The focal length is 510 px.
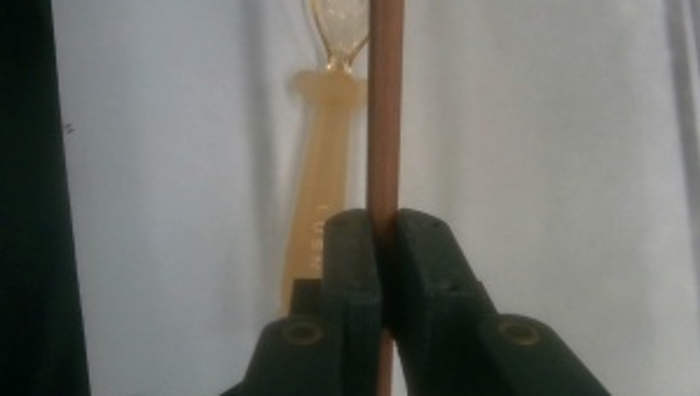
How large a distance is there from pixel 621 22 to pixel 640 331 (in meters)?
0.12

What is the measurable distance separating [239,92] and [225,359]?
0.09 m

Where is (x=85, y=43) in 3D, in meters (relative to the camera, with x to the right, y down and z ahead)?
(-0.082, -0.048, 0.157)

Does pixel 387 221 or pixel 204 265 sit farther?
pixel 204 265

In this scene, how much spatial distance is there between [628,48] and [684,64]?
0.080 feet

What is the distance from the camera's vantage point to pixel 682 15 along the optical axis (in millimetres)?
199

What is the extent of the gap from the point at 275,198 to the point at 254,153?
0.02m

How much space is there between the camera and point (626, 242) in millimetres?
190

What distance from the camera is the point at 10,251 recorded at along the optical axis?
16.3cm

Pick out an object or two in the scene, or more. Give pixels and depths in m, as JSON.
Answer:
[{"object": "translucent amber spoon", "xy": [321, 169], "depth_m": 0.166}, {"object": "chopstick", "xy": [382, 76], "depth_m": 0.086}]

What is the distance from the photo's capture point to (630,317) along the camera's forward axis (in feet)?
0.62

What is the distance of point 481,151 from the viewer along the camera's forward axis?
0.18 metres

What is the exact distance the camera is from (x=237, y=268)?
0.16 meters

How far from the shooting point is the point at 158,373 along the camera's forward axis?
157 millimetres

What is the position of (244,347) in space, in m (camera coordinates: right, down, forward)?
(-0.034, 0.049, 0.162)

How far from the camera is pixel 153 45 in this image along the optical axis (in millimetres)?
161

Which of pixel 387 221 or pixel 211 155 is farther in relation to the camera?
pixel 211 155

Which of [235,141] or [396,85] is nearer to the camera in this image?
[396,85]
